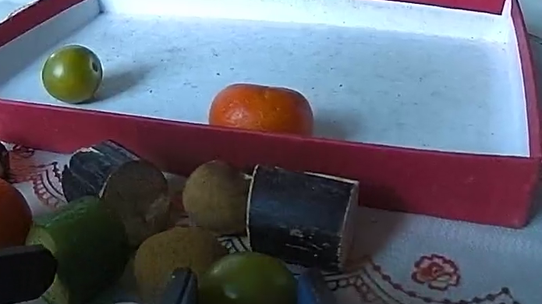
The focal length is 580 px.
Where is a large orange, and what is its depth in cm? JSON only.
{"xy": [243, 106], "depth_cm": 24.3}
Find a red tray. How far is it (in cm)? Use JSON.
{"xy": [416, 77], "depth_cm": 32.1}
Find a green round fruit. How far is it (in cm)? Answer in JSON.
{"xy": [74, 70], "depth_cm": 31.1}
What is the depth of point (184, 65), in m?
0.359
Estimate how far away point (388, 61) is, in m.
0.338
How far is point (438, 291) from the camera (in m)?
0.192
